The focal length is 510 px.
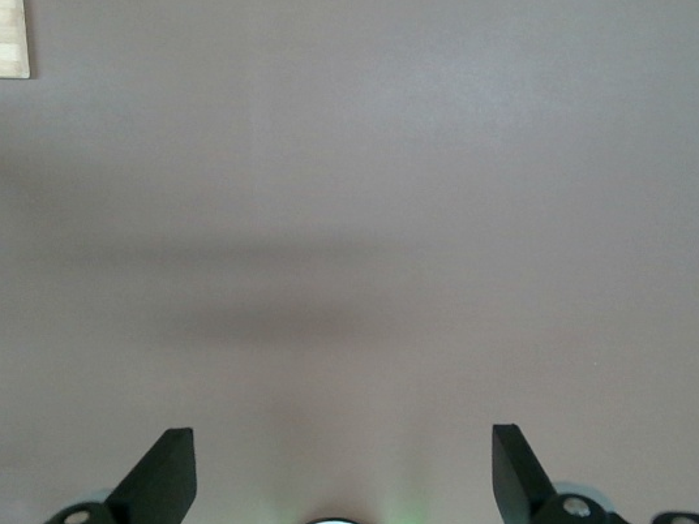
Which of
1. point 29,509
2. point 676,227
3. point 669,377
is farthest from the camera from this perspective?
point 29,509

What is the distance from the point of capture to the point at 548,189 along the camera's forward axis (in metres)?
0.596

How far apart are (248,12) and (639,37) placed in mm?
452

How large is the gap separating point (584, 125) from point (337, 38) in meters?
0.309

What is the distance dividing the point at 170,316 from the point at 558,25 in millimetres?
593

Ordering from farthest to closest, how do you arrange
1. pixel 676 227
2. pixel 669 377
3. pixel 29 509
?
pixel 29 509
pixel 669 377
pixel 676 227

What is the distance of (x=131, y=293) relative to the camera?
667 millimetres

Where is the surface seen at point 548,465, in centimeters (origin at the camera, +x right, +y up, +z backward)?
(26.9, -27.7, -67.3)

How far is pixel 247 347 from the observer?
670mm

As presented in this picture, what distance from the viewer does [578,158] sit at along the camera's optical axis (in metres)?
0.585

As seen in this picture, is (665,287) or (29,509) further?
(29,509)

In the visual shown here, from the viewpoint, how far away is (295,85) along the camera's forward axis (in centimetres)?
59.5

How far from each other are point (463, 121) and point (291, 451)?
48.8 centimetres

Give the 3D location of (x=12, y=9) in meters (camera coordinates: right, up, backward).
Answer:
(-0.391, 0.294, -0.597)

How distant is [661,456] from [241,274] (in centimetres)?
60.8

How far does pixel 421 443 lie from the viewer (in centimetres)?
68.1

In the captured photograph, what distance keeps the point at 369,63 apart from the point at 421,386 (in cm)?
41.0

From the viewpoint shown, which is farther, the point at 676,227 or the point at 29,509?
the point at 29,509

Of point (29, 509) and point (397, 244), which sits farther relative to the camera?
point (29, 509)

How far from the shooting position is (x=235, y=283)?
653 mm

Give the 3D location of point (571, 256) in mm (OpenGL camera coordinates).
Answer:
(276, 7, -611)

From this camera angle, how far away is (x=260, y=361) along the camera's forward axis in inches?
26.52

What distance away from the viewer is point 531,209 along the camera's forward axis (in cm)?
60.3
